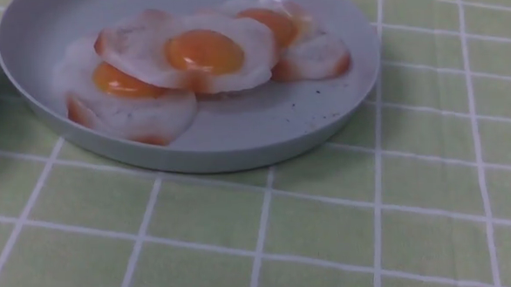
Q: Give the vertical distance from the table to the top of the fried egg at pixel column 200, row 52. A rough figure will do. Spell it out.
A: Two centimetres.
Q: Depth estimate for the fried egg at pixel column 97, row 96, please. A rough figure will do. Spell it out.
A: Thirty-seven centimetres.
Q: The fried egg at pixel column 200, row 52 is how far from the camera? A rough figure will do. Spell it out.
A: Thirty-eight centimetres.
